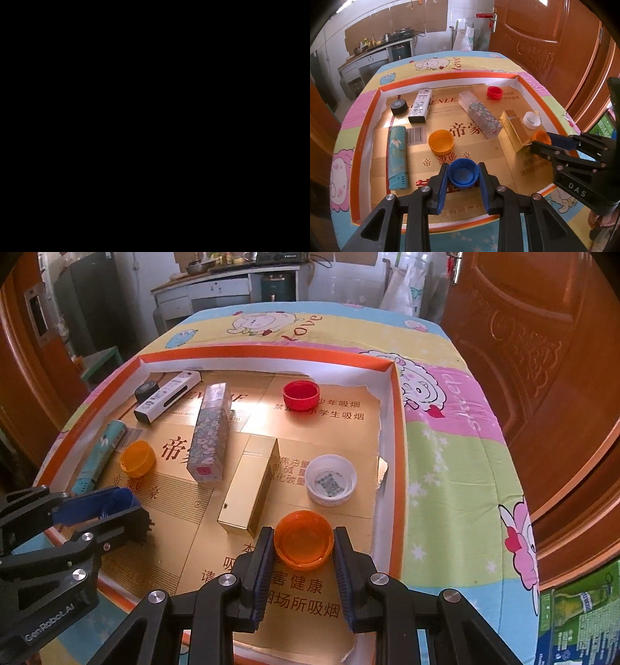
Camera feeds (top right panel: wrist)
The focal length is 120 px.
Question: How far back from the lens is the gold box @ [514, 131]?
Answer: Relative to the camera, the gold box @ [514, 131] sits at a depth of 14.8 cm.

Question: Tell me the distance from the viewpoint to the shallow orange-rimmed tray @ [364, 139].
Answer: The z-distance from the camera to the shallow orange-rimmed tray @ [364, 139] is 12.2 cm.

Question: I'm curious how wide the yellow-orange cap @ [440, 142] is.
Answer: A gripper closing on the yellow-orange cap @ [440, 142] needs an opening of about 3.1 cm.

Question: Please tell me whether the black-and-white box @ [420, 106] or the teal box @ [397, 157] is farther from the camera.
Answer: Ranking the black-and-white box @ [420, 106] and the teal box @ [397, 157] by depth, the farther comes out as the black-and-white box.

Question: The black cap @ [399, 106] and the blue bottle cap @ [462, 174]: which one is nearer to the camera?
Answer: Of the blue bottle cap @ [462, 174] and the black cap @ [399, 106], the one nearer the lens is the blue bottle cap.

